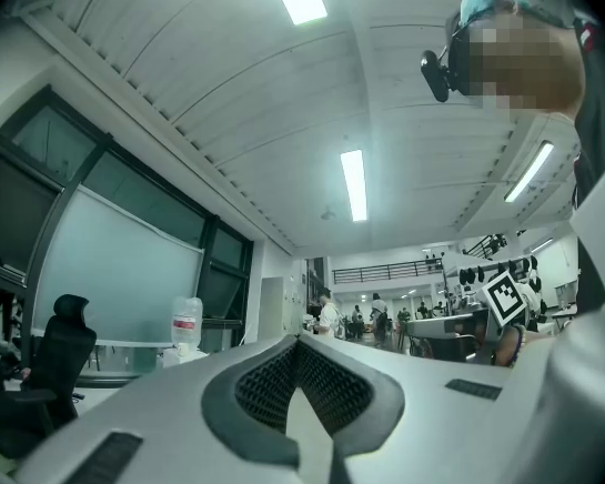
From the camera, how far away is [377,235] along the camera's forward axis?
3.479 m

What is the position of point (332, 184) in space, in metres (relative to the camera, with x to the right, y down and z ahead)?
(0.418, -0.796, 2.252)

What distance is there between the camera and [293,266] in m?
4.221

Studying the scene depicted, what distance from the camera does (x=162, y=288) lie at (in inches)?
56.85

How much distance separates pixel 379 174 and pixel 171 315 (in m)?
3.073

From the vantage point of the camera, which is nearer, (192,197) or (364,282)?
(192,197)

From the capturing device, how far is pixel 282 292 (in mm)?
2507

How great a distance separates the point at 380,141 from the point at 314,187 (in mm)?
1058

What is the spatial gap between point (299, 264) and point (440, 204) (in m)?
3.521

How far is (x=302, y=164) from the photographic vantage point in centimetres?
195.1

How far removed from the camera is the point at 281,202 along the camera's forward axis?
8.568 feet

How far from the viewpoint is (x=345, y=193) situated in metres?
2.400

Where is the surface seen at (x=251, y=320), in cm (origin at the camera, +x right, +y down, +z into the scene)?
(-83.0, 128.1, 246.7)

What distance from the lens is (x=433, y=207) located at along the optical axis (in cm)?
250.6

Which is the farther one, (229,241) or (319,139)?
(229,241)

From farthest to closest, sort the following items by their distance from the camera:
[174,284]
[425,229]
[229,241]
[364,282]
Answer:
[364,282]
[425,229]
[229,241]
[174,284]

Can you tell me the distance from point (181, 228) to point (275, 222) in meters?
1.671

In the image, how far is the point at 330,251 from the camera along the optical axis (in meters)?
3.857

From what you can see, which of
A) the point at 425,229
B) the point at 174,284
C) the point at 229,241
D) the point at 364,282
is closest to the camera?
the point at 174,284

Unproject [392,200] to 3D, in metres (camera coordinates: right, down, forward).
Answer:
(1.428, -0.672, 2.466)

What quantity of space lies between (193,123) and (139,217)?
1169 millimetres

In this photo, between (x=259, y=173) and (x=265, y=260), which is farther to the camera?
(x=265, y=260)

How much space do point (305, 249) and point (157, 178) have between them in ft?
10.753
